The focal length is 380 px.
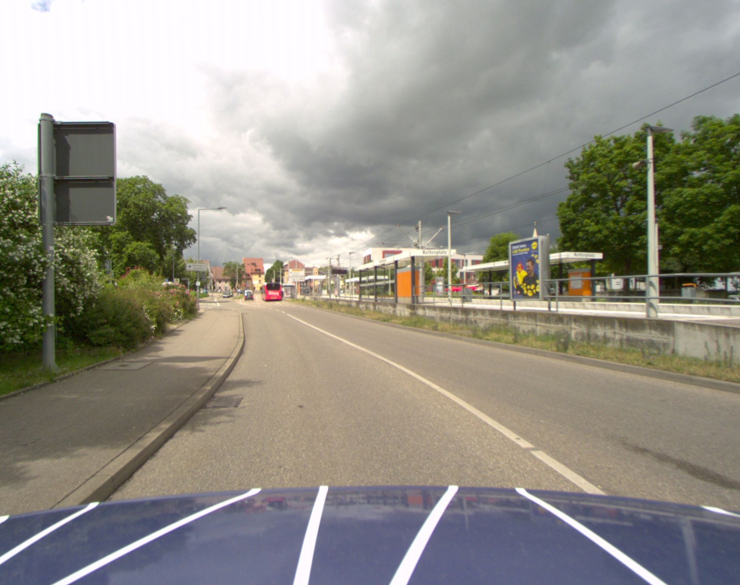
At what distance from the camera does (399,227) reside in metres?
31.5

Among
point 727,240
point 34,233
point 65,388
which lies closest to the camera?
point 65,388

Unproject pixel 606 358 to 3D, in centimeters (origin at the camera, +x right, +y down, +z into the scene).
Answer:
(473, 135, 848)

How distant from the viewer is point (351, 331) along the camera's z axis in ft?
53.8

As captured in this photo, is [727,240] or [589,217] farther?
[589,217]

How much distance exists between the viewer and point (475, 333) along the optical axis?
11.9 metres

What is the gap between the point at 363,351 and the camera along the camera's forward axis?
10.8 meters

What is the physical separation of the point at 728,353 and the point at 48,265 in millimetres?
11897

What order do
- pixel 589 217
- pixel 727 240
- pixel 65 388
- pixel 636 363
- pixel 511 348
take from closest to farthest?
pixel 65 388 < pixel 636 363 < pixel 511 348 < pixel 727 240 < pixel 589 217

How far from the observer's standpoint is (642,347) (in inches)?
341

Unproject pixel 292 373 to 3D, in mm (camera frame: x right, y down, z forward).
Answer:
(-1716, 1723, 8010)

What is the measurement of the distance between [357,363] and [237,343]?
505cm

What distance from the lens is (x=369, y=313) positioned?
2439cm

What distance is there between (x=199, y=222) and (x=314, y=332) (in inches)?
733

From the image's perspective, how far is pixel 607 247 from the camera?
32.6 meters

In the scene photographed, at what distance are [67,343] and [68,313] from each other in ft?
4.53

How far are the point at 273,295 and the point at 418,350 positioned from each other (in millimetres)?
49970

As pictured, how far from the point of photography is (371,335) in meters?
14.7

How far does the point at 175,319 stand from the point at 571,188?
31310 millimetres

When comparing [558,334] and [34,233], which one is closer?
[34,233]

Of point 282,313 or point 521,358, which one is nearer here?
point 521,358

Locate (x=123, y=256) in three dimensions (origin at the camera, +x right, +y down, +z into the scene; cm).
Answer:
(-3472, -508, 4980)

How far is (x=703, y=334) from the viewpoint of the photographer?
25.0ft
